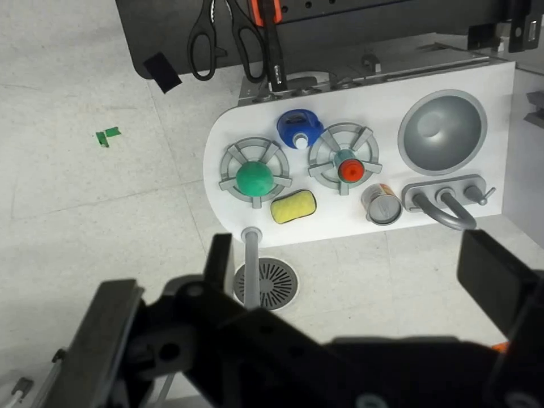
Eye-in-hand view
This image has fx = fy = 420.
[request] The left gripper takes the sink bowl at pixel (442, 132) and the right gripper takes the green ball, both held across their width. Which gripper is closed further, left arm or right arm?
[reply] Right arm
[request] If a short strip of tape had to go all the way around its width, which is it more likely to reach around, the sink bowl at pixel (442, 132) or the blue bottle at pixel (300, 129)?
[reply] The blue bottle
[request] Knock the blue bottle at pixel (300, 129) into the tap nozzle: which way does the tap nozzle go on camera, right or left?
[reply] Right
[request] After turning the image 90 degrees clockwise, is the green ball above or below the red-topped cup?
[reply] Above
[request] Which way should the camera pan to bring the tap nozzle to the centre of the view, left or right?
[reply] Right
